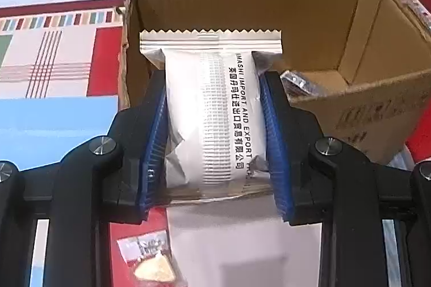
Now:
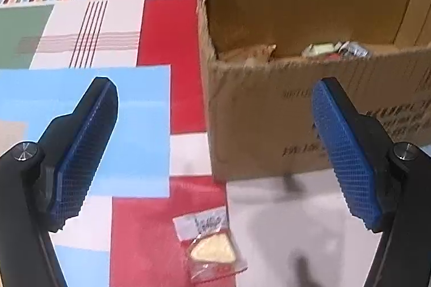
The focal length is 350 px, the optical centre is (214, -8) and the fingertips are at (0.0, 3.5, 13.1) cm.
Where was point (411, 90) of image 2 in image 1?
[334, 130]
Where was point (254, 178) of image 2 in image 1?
[193, 204]
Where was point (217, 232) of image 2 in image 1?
[158, 253]
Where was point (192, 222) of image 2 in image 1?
[135, 244]
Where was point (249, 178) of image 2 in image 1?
[189, 204]
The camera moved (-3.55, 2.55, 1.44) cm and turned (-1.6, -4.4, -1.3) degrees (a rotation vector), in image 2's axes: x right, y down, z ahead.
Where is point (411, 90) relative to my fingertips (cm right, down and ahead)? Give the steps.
Match in image 1: (334, 130)
Lens distortion: too large to triangulate
Depth by eye ≈ 19.8 cm
Right of the camera ≈ 13.0 cm
Down from the camera ≈ 6.5 cm
Offset = (right, down, depth) - fingertips = (13.0, 6.5, 19.8) - (0.0, 3.5, 13.1) = (13.0, 3.0, 6.7) cm
Would closing now pinch that exact spot? no
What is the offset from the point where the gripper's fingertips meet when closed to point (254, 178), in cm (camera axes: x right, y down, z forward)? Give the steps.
Match in image 1: (193, 204)
Lens distortion: too large to triangulate
Depth by eye ≈ 25.8 cm
Right of the camera ≈ 3.3 cm
Down from the camera ≈ 15.3 cm
Offset = (right, down, depth) - fingertips = (3.3, 15.3, 25.8) - (0.0, 3.5, 13.1) = (3.3, 11.8, 12.7) cm
Would closing now pinch that exact spot? no
